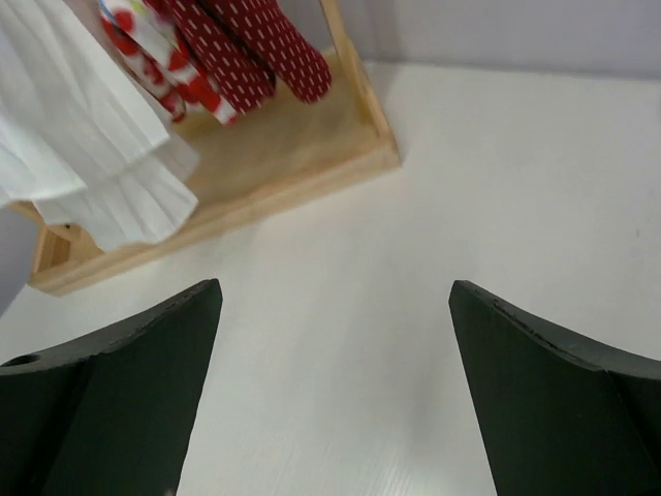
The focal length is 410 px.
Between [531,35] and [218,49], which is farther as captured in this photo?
[531,35]

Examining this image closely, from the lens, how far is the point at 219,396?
0.468 m

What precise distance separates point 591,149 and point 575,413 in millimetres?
519

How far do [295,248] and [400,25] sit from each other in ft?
1.202

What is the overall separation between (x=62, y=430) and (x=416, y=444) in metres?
0.378

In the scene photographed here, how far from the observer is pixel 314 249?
0.531m

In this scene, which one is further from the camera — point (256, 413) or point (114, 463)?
point (256, 413)

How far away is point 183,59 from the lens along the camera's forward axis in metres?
0.350

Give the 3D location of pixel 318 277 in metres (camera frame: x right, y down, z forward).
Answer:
(-0.025, 0.038, 0.510)

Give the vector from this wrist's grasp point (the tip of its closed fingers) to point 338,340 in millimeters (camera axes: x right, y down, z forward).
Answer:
(0, 89, 312)

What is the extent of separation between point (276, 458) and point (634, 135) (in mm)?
552

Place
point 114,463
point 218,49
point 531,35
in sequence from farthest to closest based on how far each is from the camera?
point 531,35
point 218,49
point 114,463

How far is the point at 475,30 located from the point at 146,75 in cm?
43.6

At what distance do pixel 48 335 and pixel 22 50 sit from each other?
45.7 centimetres

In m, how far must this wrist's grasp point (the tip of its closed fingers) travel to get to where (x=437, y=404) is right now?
0.303

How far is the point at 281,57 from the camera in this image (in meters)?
0.405

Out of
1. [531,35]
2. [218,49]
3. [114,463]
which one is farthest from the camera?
[531,35]

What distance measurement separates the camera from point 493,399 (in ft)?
0.367

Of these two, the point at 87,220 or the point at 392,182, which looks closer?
the point at 87,220

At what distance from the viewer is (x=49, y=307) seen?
2.050 feet

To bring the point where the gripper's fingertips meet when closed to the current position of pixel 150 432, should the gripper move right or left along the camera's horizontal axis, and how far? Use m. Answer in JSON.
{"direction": "left", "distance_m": 0.043}

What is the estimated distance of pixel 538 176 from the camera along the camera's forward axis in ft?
1.623

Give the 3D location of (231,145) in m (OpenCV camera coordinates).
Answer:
(-0.178, -0.168, 0.674)

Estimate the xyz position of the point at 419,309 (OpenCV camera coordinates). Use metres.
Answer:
(0.089, 0.069, 0.452)

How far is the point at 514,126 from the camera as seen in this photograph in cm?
54.0

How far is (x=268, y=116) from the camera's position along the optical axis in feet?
2.235

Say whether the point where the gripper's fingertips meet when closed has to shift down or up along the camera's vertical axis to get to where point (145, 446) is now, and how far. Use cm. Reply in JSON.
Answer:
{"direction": "down", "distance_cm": 2.9}
